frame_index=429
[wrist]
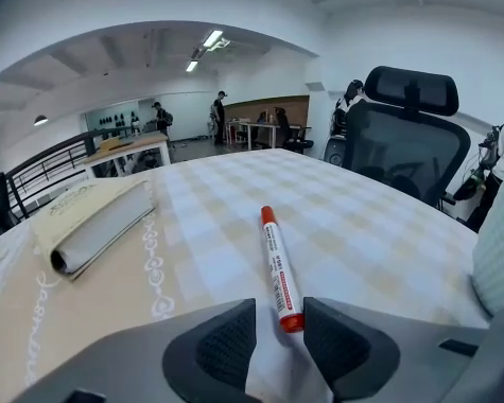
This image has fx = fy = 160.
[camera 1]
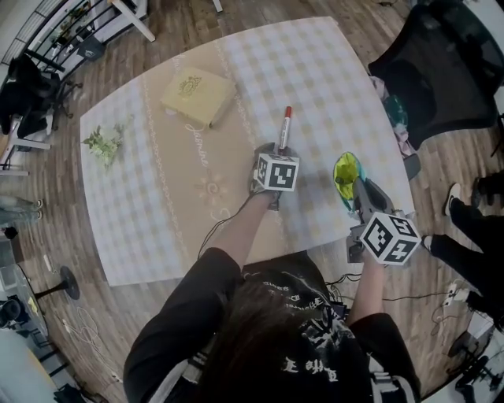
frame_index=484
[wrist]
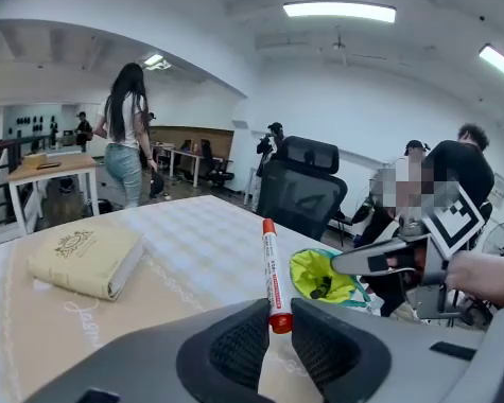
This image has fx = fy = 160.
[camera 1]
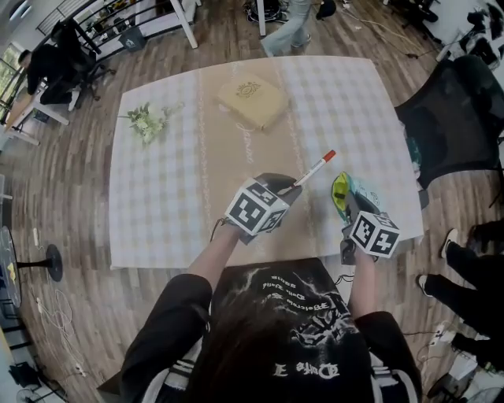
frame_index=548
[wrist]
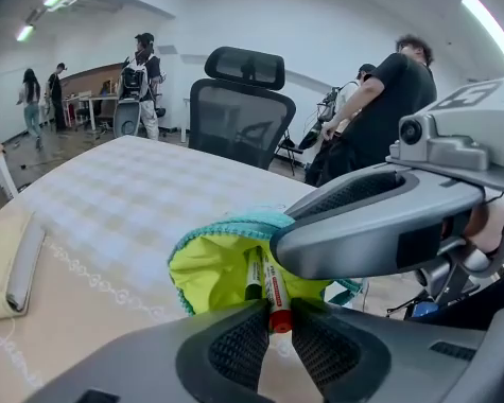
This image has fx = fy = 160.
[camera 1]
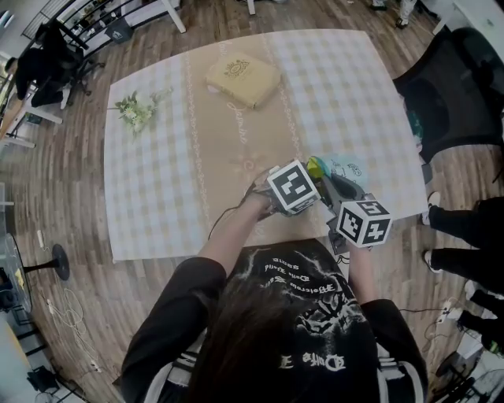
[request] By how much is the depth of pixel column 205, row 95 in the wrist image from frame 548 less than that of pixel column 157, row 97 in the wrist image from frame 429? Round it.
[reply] 3.2 m
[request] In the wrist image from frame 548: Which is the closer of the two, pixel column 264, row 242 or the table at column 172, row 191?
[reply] pixel column 264, row 242
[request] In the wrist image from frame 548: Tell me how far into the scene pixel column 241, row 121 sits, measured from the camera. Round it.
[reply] 0.8 m
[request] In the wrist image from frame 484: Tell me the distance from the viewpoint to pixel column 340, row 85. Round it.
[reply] 2.4 m
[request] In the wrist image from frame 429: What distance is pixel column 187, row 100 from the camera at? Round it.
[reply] 4.3 m
